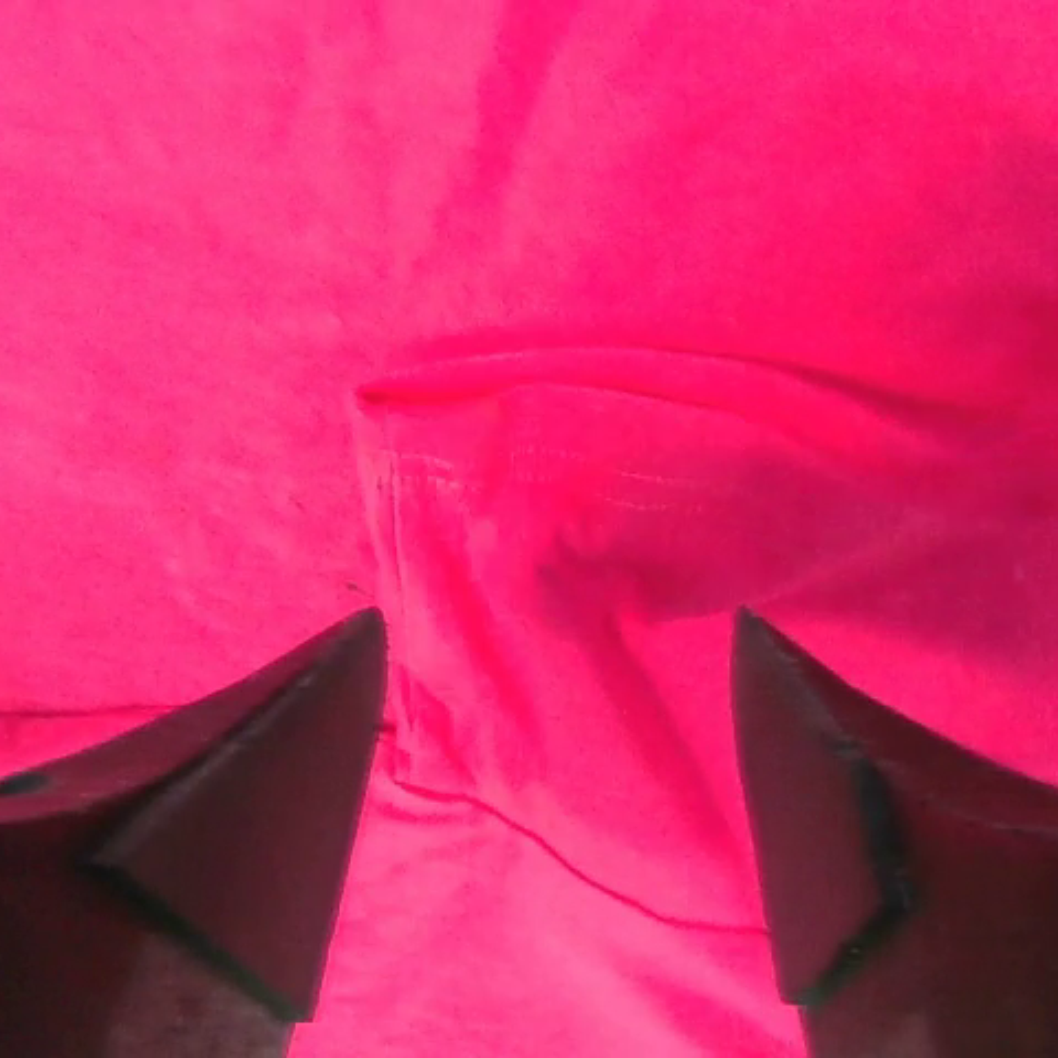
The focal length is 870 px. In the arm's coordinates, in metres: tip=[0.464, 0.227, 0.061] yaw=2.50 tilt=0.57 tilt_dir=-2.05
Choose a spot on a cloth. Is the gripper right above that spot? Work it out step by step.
Cloth: at (556, 331)
Where the gripper would land: (583, 553)
Error right in the image ≈ -0.005 m
Error up in the image ≈ 0.046 m
Image right, in the arm's axes = (cos(yaw), sin(yaw)) = (cos(2.50), sin(2.50)) = (-0.801, 0.598)
Image up, in the arm's axes = (-sin(yaw), cos(yaw)) = (-0.598, -0.801)
Move = error right × image right + error up × image up = -0.005 × (-0.801, 0.598) + 0.046 × (-0.598, -0.801) = (-0.024, -0.040) m
New position = tip + move = (0.464, 0.227) + (-0.024, -0.040) = (0.440, 0.187) m
Distance to move = √((-0.024)² + (-0.040)²) = 0.047 m
Lined up (within 0.02 m)? 0.047 ≥ 0.02, so no
